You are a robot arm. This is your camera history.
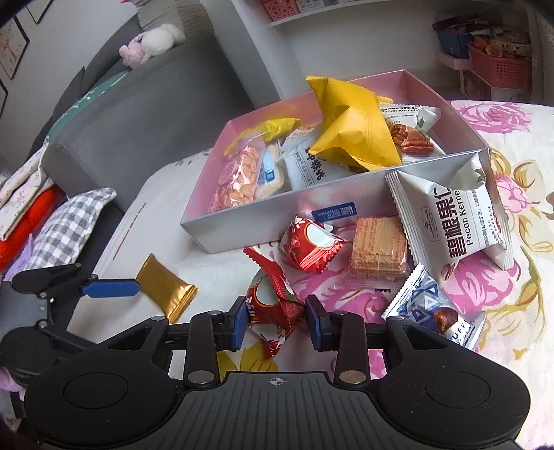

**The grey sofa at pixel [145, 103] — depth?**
52.7 cm

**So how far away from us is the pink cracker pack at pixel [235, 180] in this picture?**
22.0 cm

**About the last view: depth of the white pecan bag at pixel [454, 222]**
11.3 cm

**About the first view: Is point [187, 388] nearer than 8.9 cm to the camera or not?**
Yes

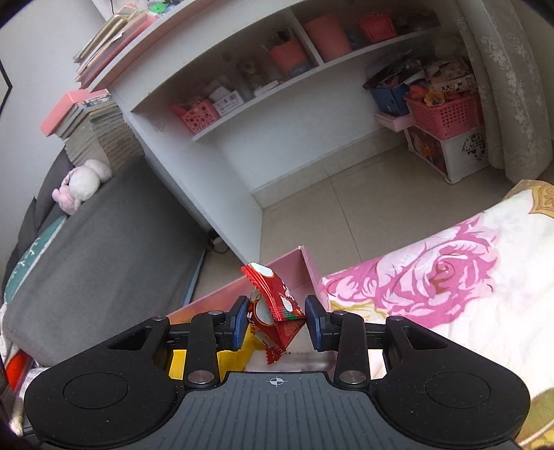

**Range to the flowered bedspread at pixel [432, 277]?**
18.8 cm

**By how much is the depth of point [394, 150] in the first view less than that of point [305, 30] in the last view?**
42.2 cm

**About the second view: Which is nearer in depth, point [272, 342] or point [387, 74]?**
Point [272, 342]

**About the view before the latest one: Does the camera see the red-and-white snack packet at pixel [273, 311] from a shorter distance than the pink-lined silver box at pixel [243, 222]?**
Yes

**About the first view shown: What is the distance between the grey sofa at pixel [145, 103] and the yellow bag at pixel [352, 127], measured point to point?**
59.8 cm

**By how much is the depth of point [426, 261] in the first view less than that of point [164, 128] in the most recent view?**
49.9 cm

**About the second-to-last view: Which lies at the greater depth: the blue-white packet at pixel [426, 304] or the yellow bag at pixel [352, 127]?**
The yellow bag

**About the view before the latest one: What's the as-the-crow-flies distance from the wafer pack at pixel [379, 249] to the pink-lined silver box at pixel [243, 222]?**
10.4 cm

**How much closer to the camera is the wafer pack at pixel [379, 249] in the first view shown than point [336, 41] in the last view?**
45.2 cm

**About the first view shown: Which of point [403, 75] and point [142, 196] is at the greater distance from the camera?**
Point [142, 196]

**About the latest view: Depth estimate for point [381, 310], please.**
19.6 cm

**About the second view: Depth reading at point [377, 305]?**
20.1 cm

